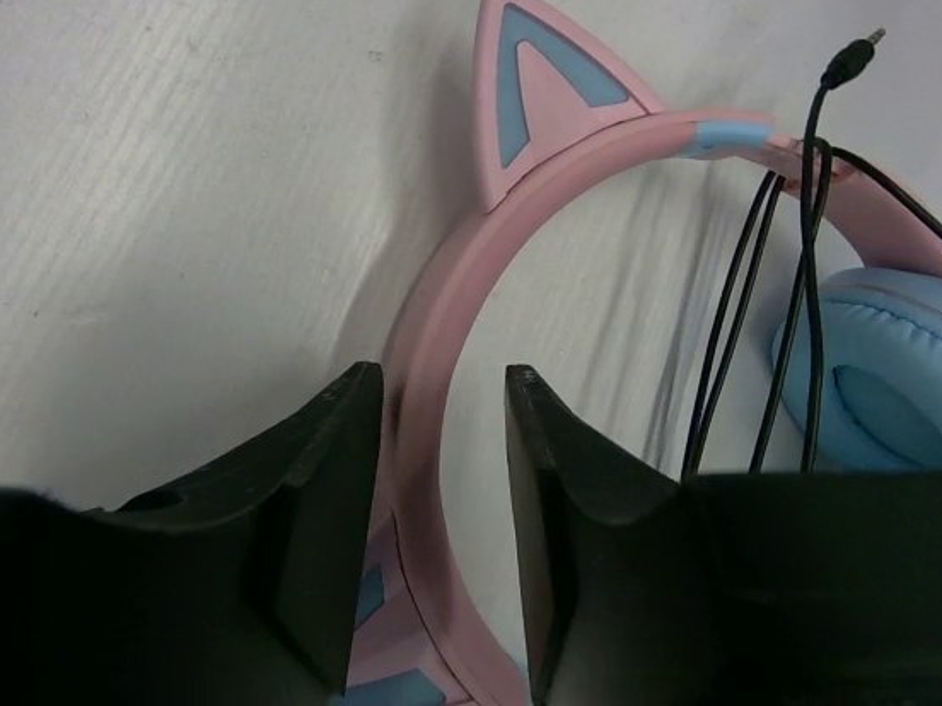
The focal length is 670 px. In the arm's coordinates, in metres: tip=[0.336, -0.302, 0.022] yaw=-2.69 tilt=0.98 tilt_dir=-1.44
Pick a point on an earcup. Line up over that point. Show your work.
Earcup: pixel (915, 343)
Spot straight below the gripper: (439, 378)
Gap right in the image ≈ 0.125 m
Gap up in the image ≈ 0.006 m
Image right, in the arm's axes = (cos(yaw), sin(yaw)) = (cos(-2.69), sin(-2.69)) = (-0.900, -0.436)
Image up, in the arm's axes = (-sin(yaw), cos(yaw)) = (0.436, -0.900)
Move = gap right × image right + gap up × image up = 0.125 × (-0.900, -0.436) + 0.006 × (0.436, -0.900) = (-0.110, -0.060) m
Target = tip + move = (0.336, -0.302) + (-0.110, -0.060) = (0.226, -0.362) m
Distance to move = √((-0.110)² + (-0.060)²) = 0.125 m
Lined up already (within 0.02 m)? 0.125 ≥ 0.02, so no
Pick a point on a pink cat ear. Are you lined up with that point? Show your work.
Pink cat ear: pixel (552, 87)
Spot straight below the gripper: (439, 378)
Gap right in the image ≈ 0.027 m
Gap up in the image ≈ 0.068 m
Image right, in the arm's axes = (cos(yaw), sin(yaw)) = (cos(-2.69), sin(-2.69)) = (-0.900, -0.436)
Image up, in the arm's axes = (-sin(yaw), cos(yaw)) = (0.436, -0.900)
Move = gap right × image right + gap up × image up = 0.027 × (-0.900, -0.436) + 0.068 × (0.436, -0.900) = (0.005, -0.073) m
Target = tip + move = (0.336, -0.302) + (0.005, -0.073) = (0.341, -0.375) m
Distance to move = √(0.005² + (-0.073)²) = 0.073 m
Lined up (within 0.02 m)? 0.073 ≥ 0.02, so no
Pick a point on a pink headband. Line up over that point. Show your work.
Pink headband: pixel (567, 116)
Spot straight below the gripper: (439, 378)
Gap right in the image ≈ 0.031 m
Gap up in the image ≈ 0.062 m
Image right, in the arm's axes = (cos(yaw), sin(yaw)) = (cos(-2.69), sin(-2.69)) = (-0.900, -0.436)
Image up, in the arm's axes = (-sin(yaw), cos(yaw)) = (0.436, -0.900)
Move = gap right × image right + gap up × image up = 0.031 × (-0.900, -0.436) + 0.062 × (0.436, -0.900) = (-0.001, -0.069) m
Target = tip + move = (0.336, -0.302) + (-0.001, -0.069) = (0.335, -0.371) m
Distance to move = √((-0.001)² + (-0.069)²) = 0.069 m
Lined up already (within 0.02 m)? 0.069 ≥ 0.02, so no
